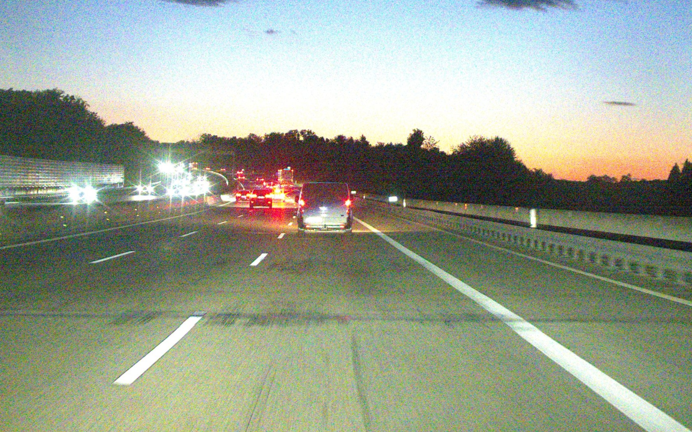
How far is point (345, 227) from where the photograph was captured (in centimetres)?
4511

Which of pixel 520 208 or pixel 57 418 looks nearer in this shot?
pixel 57 418

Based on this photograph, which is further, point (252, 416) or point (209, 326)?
point (209, 326)

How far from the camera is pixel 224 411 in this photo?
9517 millimetres

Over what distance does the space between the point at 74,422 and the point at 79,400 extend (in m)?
0.96

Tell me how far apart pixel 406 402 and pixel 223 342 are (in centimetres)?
428

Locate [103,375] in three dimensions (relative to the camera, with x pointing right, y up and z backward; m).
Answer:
(-2.06, -1.35, -11.15)

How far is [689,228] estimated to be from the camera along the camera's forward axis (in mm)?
25760

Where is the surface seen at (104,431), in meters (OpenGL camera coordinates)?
(-1.55, -1.38, -8.44)

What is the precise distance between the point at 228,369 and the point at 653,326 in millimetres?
6330

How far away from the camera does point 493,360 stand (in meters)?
12.6

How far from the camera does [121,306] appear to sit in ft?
57.9

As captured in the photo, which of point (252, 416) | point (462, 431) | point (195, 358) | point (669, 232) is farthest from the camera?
point (669, 232)

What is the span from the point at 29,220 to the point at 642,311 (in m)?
28.6

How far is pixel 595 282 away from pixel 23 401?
16.5 metres

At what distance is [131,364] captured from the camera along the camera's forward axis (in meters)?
11.9

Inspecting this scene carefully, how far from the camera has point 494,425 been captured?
9.01m

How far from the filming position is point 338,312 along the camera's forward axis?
1740 cm

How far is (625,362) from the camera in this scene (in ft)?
41.0

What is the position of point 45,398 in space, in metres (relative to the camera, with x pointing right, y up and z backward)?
(-2.25, -1.36, -9.85)

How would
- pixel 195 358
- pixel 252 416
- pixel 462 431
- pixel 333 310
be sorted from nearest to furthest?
pixel 462 431, pixel 252 416, pixel 195 358, pixel 333 310

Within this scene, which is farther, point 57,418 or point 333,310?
point 333,310

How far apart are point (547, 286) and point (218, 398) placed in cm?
1390
